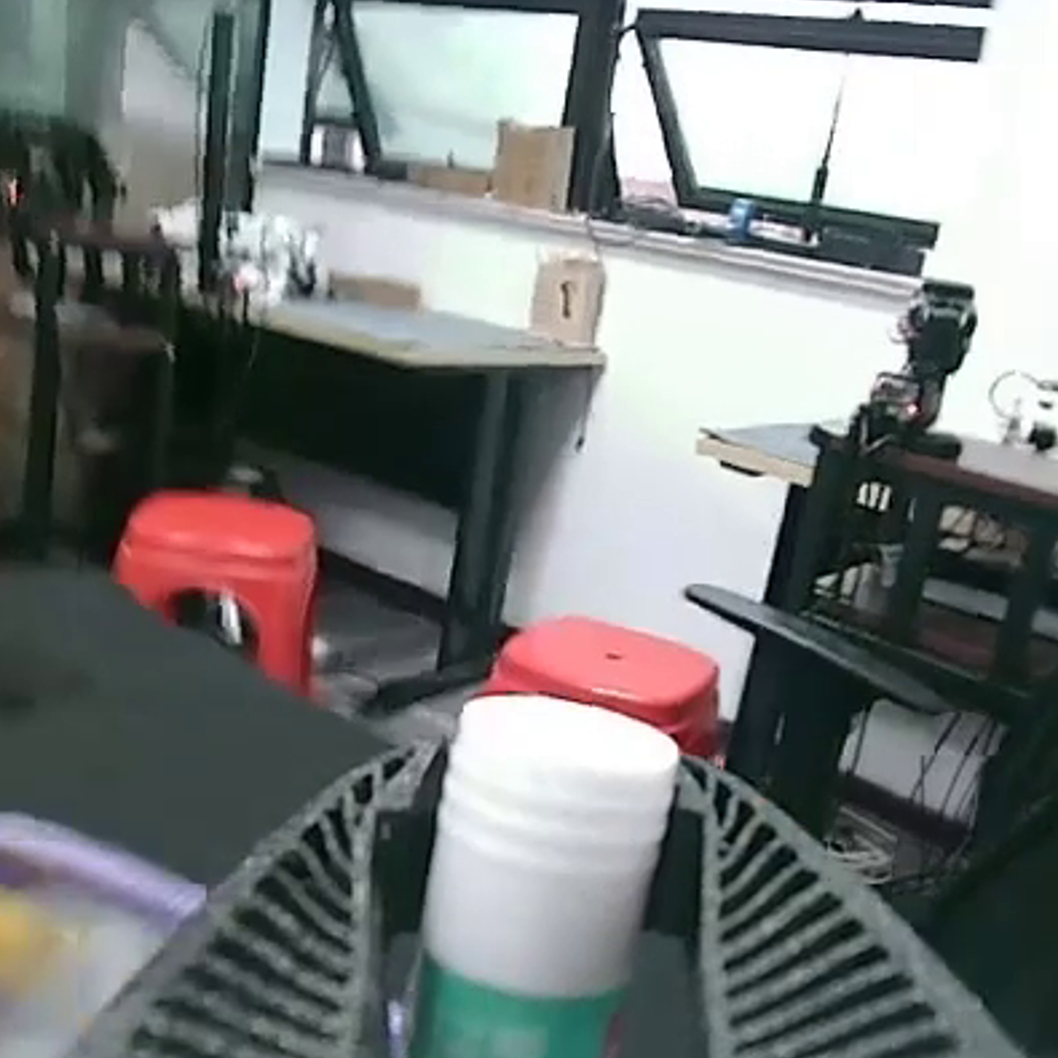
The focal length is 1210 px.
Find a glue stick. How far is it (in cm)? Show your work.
Pixel: (555, 810)
Endpoints: (424, 952), (621, 992)
Size in the image = √((621 − 424)² + (992 − 952)²) = 201 px
Actual size ≈ 2.0 cm
Depth = focal length × actual size ÷ size in the image = 1210 × 2.0 ÷ 201 = 12.0 cm
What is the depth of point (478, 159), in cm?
241.3
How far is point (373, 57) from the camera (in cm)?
253.5
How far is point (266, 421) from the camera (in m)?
2.453
